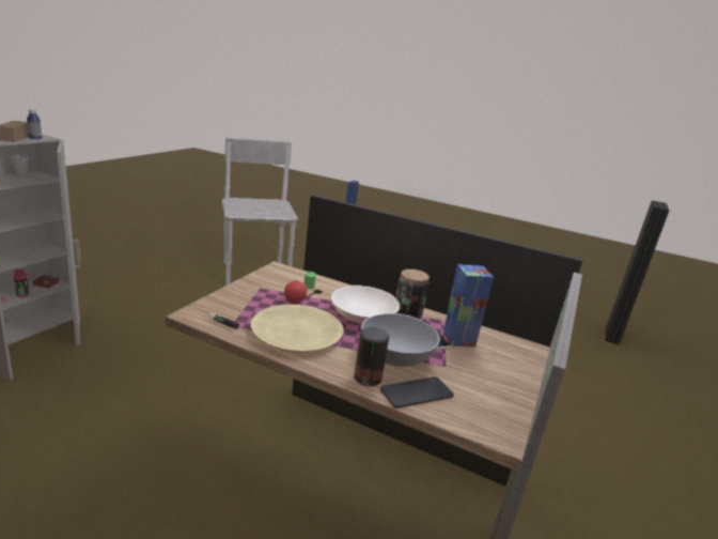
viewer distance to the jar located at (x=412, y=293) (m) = 1.44
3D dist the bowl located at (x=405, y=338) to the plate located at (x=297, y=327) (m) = 0.29
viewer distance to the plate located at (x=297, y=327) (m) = 1.35
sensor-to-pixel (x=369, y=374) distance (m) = 1.14
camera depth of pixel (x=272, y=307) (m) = 1.40
